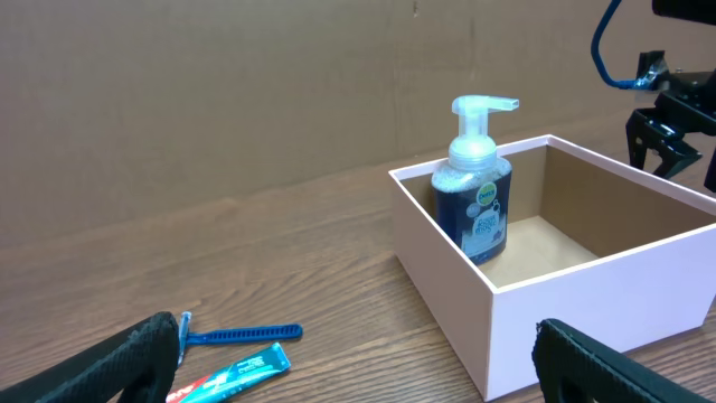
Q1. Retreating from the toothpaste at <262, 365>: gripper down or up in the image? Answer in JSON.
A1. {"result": "up"}

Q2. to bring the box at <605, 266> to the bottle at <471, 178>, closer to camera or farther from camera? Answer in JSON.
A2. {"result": "farther"}

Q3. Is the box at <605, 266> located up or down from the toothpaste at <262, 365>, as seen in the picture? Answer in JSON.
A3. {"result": "up"}

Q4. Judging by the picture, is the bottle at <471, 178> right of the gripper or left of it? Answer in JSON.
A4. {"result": "right"}

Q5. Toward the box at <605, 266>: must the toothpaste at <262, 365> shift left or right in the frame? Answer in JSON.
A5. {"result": "right"}

